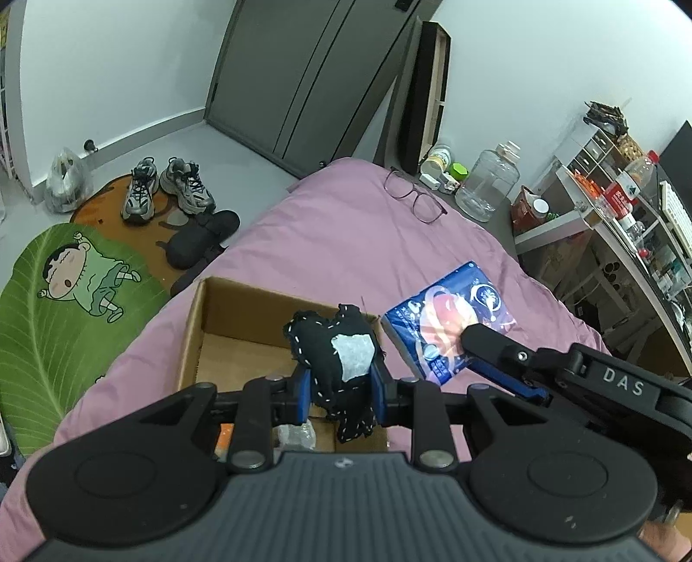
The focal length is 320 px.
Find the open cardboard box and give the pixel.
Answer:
(195,337)

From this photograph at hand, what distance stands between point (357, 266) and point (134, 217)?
0.788 m

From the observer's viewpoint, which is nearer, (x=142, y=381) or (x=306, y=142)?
(x=142, y=381)

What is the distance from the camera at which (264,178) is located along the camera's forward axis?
1280 millimetres

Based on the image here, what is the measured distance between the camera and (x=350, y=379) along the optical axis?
0.135m

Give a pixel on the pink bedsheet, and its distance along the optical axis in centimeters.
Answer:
(346,242), 47.4 centimeters

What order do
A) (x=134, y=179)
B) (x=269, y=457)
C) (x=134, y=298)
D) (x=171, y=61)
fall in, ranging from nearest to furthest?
(x=269, y=457)
(x=134, y=298)
(x=134, y=179)
(x=171, y=61)

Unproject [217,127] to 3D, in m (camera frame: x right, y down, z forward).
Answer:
(-0.609, -0.787, 1.348)

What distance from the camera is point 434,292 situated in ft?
0.595

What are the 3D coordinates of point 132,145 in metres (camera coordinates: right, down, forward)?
(-0.863, -0.592, 1.024)

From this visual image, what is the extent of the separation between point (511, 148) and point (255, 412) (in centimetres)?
84.3

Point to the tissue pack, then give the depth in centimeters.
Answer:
[446,320], 17.4 centimeters

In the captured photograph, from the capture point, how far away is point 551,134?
2.737 feet

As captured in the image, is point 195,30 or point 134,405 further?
point 195,30

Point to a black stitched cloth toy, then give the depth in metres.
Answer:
(337,359), 0.137 metres

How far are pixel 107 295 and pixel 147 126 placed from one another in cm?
79.9

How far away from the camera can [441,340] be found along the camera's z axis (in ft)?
0.554

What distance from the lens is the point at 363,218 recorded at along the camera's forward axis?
1.692ft

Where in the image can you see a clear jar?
(487, 184)

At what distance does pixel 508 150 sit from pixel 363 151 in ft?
2.107

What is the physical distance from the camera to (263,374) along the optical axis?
30.5 cm

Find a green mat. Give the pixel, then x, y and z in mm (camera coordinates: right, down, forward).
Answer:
(65, 311), at (-727, 60, 613)

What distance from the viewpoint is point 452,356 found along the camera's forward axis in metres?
0.165
